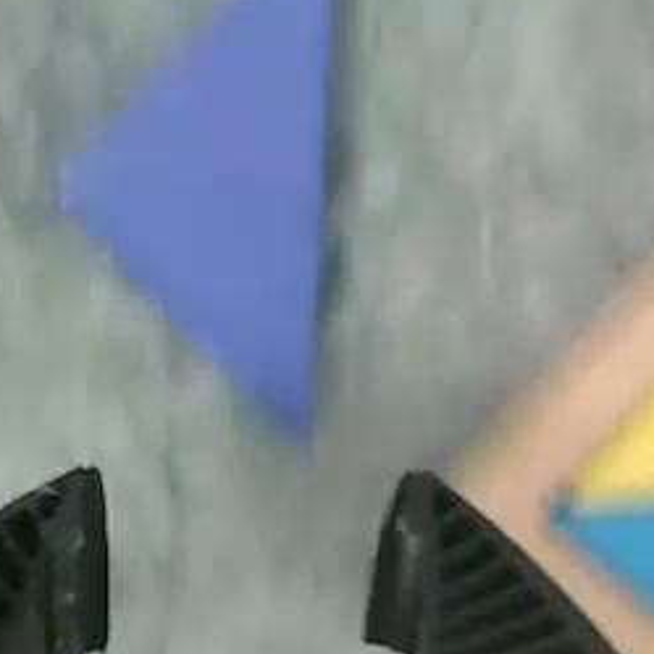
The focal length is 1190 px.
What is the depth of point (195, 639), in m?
0.190
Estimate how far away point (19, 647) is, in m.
0.103
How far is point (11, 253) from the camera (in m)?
0.173
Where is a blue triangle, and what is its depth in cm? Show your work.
Position in the image: (227, 203)
Opposite edges: (65, 154), (340, 174)
Apparent size = sqrt((340 - 65)^2 + (174 - 154)^2) = 276 px
True size: about 4.0 cm
Depth = focal length * true size / apparent size = 1190 * 4.0 / 276 = 17.2 cm
